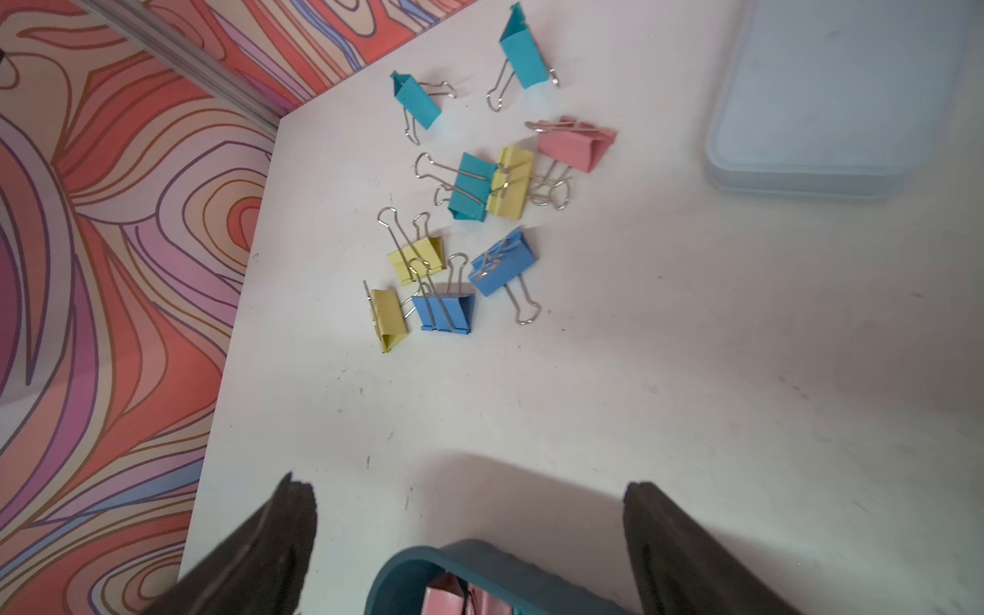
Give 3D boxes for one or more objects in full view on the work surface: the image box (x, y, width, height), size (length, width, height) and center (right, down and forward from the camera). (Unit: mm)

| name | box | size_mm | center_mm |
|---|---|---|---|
| blue binder clip | [469, 227, 73, 98] | [54, 53, 22] | [15, -22, 277] |
| yellow binder clip | [487, 146, 83, 74] | [65, 44, 35] | [24, -98, 285] |
| blue binder clip | [409, 253, 66, 82] | [79, 66, 23] | [-47, -15, 309] |
| yellow binder clip | [377, 208, 67, 77] | [59, 50, 23] | [-73, -57, 335] |
| yellow binder clip | [363, 280, 45, 74] | [59, 29, 23] | [-101, 8, 333] |

